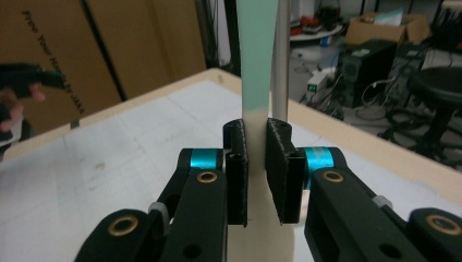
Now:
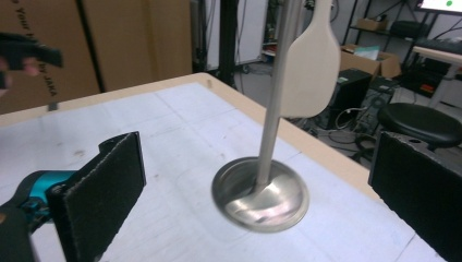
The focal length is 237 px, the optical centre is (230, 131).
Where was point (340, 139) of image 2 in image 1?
[369, 115]
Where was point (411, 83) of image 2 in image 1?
[444, 43]
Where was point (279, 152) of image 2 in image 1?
[298, 140]
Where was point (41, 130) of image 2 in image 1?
[65, 148]
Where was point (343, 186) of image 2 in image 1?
[371, 168]
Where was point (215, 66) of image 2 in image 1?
[228, 60]
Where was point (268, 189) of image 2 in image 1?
hidden
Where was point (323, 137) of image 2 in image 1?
[349, 116]
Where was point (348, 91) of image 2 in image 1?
[371, 63]
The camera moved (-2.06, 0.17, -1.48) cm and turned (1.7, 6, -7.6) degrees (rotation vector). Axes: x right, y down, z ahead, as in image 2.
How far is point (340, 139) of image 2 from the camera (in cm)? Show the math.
Same point in image 1: (369, 115)
Lens distortion: small
Corrected for the turn = (369, 115) rotated by (-1.7, -6, 7.6) degrees = (338, 139)
Disparity in x = 338 - 340 = -2 px, too small to triangulate
Estimated depth: about 158.8 cm
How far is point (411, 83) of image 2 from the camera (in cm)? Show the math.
Same point in image 1: (444, 43)
Lens distortion: small
Corrected for the turn = (444, 43) rotated by (-1.7, -6, 7.6) degrees = (409, 83)
Disparity in x = 409 - 411 = -2 px, too small to triangulate
Estimated depth: about 226.6 cm
